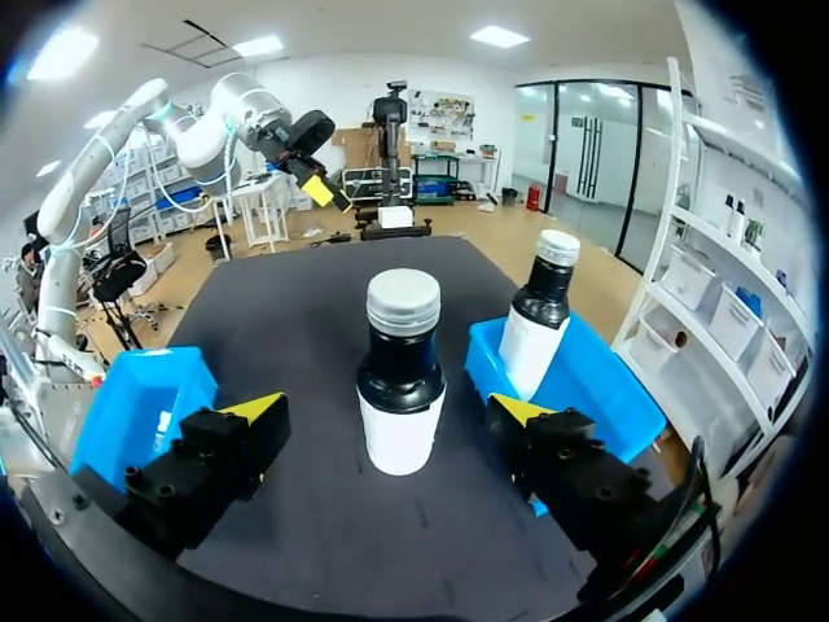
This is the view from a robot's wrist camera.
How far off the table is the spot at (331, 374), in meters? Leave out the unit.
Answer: 0.000
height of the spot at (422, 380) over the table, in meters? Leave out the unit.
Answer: 0.137
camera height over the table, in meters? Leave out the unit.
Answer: 0.270
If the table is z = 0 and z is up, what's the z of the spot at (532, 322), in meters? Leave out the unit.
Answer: 0.124
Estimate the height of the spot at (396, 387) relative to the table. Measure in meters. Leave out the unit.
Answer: 0.137
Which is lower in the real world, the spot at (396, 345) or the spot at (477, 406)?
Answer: spot at (477, 406)
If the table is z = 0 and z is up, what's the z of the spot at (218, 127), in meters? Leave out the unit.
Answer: 0.334
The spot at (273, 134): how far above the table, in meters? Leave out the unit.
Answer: 0.294
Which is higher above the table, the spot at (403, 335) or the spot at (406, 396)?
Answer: spot at (403, 335)
